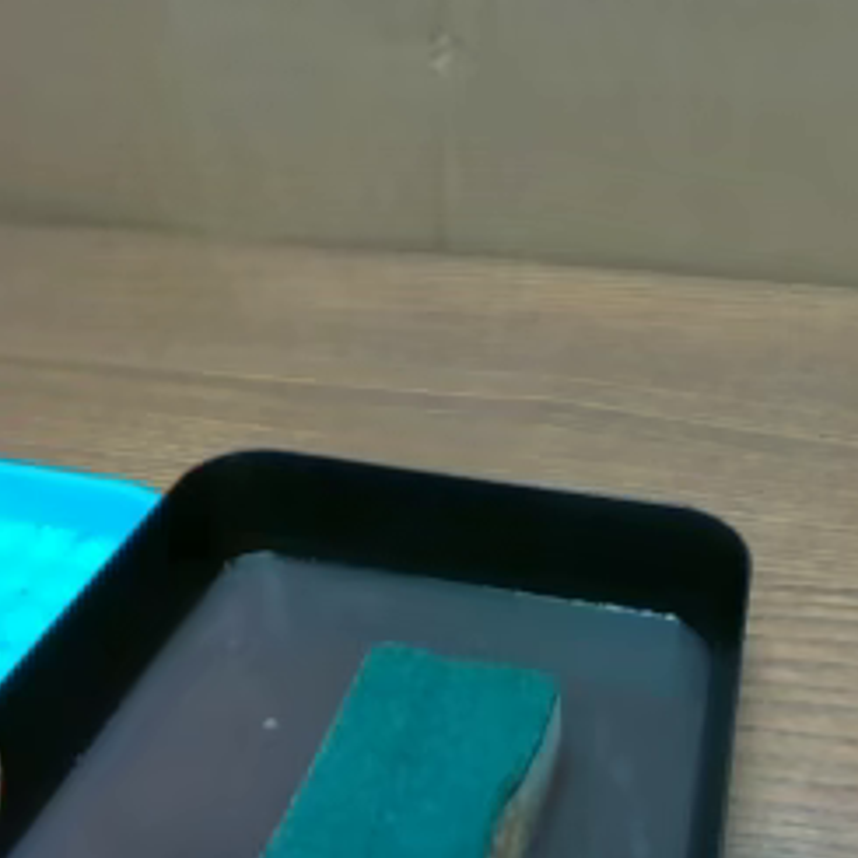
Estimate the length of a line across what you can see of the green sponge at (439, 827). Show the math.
True size ~ 5.3 cm
Edge pixels: (307, 785), (520, 854)
Apparent size = sqrt((520 - 307)**2 + (854 - 785)**2) = 224 px
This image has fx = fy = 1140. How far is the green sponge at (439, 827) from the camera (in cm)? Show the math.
Depth = focal length * true size / apparent size = 1140 * 5.3 / 224 = 27.0 cm
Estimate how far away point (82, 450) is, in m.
0.47
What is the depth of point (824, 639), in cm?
36.5
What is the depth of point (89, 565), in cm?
39.6
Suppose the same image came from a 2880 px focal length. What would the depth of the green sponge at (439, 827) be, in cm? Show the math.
Depth = focal length * true size / apparent size = 2880 * 5.3 / 224 = 68.1 cm
